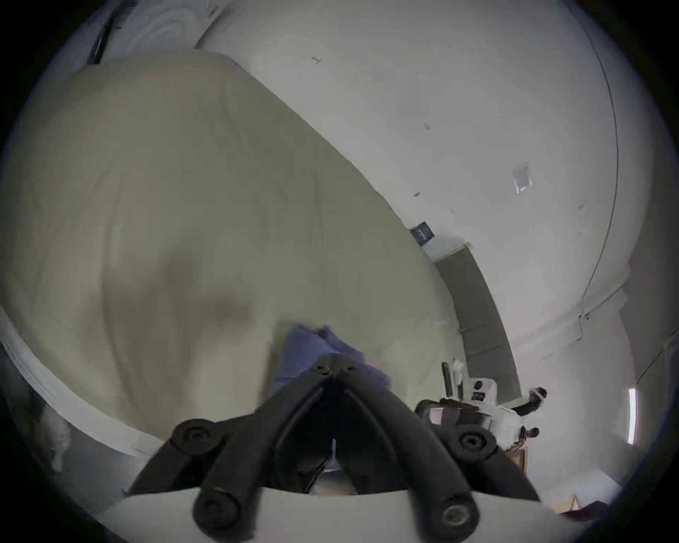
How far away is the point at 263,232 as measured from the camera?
0.983 feet

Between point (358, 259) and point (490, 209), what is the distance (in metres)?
1.337

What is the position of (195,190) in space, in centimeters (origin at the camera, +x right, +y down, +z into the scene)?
(-20.7, -11.7, 22.4)

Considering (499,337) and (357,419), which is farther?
(499,337)

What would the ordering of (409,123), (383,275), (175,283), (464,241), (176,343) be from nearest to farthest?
(176,343), (175,283), (383,275), (409,123), (464,241)

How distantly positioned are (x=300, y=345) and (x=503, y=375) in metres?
1.143

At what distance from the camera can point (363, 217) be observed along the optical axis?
681 millimetres

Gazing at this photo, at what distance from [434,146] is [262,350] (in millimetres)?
1242

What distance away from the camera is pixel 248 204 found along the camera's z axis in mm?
296

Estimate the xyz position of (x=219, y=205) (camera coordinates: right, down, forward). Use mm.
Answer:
(-177, -99, 252)

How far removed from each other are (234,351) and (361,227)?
517 millimetres

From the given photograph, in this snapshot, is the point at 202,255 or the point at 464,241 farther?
the point at 464,241

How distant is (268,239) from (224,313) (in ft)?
0.463

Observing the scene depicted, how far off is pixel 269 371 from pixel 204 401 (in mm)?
88

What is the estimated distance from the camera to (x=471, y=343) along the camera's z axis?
3.194ft

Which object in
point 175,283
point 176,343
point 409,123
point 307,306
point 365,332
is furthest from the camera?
point 409,123

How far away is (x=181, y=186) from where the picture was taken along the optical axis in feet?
0.680

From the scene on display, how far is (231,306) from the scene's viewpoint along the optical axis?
215mm

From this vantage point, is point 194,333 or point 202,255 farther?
point 202,255

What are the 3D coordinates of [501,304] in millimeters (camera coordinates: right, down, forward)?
(2196, 444, 2136)

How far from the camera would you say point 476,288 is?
3.721 ft

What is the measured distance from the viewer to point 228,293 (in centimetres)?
21.9

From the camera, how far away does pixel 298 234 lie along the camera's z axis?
0.365 metres
